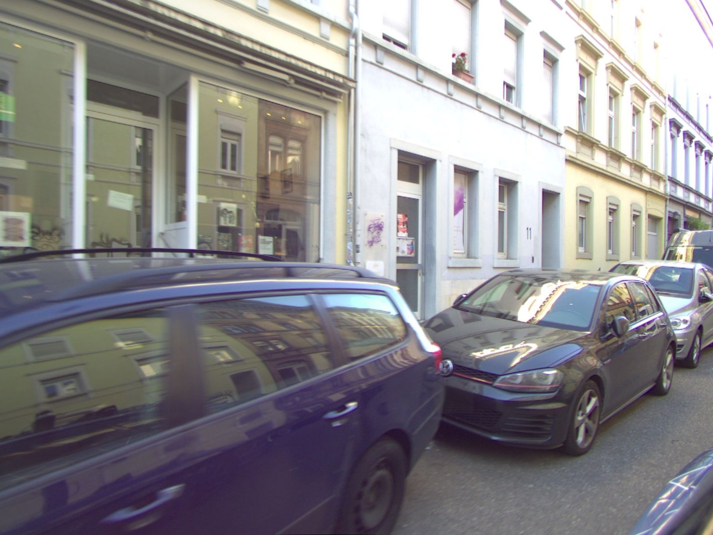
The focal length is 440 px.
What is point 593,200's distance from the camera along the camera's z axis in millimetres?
14807

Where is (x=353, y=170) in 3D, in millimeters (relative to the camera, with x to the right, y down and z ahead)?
(-59, -1539, 7302)

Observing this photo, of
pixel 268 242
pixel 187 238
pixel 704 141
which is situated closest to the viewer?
pixel 187 238

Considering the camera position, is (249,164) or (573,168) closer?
(249,164)

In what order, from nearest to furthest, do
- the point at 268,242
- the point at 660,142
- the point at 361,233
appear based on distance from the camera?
the point at 268,242 < the point at 361,233 < the point at 660,142

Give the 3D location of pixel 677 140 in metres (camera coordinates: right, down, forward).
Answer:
(15.67, -5.99, 22.69)

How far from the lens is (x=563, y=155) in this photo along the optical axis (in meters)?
13.0

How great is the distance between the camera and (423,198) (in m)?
9.09

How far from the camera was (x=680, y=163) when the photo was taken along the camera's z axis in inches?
893

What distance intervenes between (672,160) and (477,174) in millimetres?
16930

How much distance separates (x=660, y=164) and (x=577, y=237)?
1001 cm

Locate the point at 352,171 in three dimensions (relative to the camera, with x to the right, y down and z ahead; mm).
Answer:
(-74, -1484, 7097)

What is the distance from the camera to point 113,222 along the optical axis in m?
9.72

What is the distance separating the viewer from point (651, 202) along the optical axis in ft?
62.5

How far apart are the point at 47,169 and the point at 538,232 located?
11667 mm

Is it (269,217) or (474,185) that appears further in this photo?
(474,185)

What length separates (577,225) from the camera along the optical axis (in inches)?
546

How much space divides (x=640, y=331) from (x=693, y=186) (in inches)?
989

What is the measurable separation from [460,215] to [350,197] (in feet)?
12.3

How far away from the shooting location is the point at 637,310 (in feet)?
16.2

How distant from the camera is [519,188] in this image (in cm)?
1124

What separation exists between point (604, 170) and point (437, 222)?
9390 mm

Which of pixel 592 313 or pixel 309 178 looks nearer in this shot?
pixel 592 313
